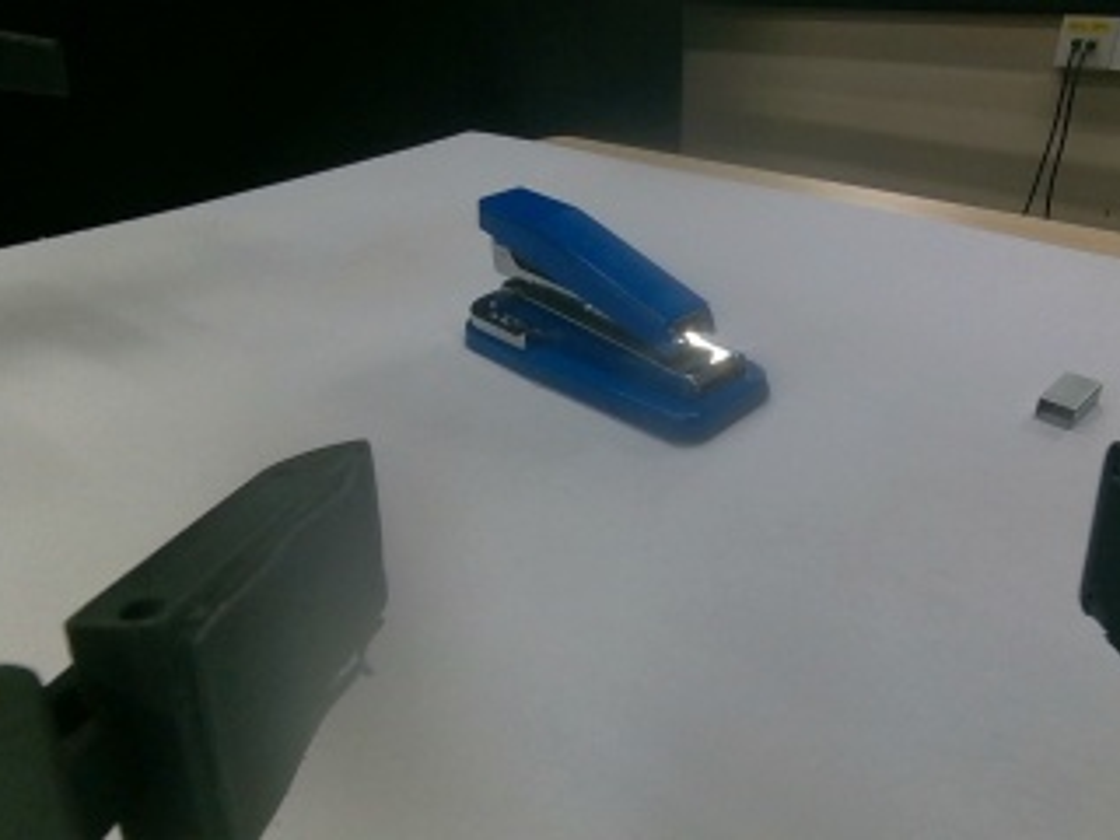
the blue stapler @ (593, 323) grasp width = 0.056 m.
the small grey block @ (1072, 393) camera distance = 0.259 m.
